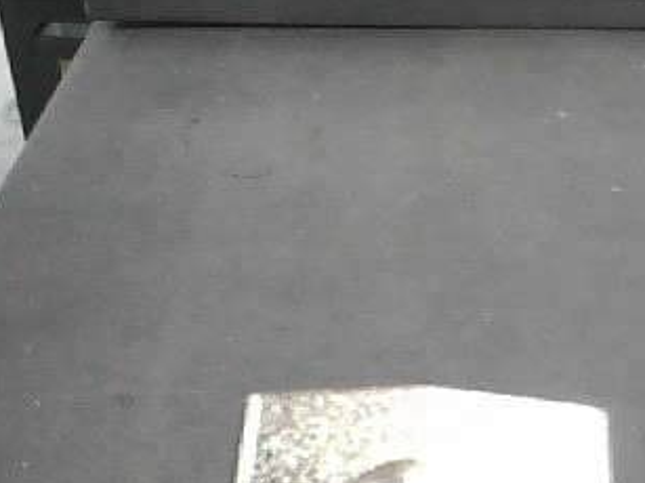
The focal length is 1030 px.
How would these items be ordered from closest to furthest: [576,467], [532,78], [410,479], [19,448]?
[410,479]
[576,467]
[19,448]
[532,78]

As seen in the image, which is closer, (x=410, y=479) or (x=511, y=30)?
(x=410, y=479)

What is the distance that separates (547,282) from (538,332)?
52mm

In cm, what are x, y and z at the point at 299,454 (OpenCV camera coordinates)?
(-0.3, 3.0, 14.4)

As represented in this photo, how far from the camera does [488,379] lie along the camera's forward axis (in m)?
0.558

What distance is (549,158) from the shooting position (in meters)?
0.766

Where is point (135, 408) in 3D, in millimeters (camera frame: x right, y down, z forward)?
(-97, 87, 544)

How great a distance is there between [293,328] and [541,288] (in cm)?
15.5

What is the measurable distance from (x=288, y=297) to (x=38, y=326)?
0.145 meters

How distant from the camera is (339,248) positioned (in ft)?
2.198

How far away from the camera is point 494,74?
2.888 ft

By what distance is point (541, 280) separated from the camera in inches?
25.02

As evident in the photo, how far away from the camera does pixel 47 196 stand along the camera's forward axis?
736 millimetres

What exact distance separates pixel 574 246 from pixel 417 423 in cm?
55.9

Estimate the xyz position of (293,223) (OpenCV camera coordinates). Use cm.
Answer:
(-2.0, -1.2, 69.7)

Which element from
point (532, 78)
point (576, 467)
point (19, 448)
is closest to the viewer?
point (576, 467)

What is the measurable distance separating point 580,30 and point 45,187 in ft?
1.657

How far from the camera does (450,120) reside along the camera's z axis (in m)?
0.816

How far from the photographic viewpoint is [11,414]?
54.7 centimetres

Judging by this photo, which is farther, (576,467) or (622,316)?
(622,316)

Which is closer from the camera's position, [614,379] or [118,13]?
[614,379]

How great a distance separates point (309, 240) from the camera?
67.8cm

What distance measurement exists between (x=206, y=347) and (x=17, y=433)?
11.0 centimetres
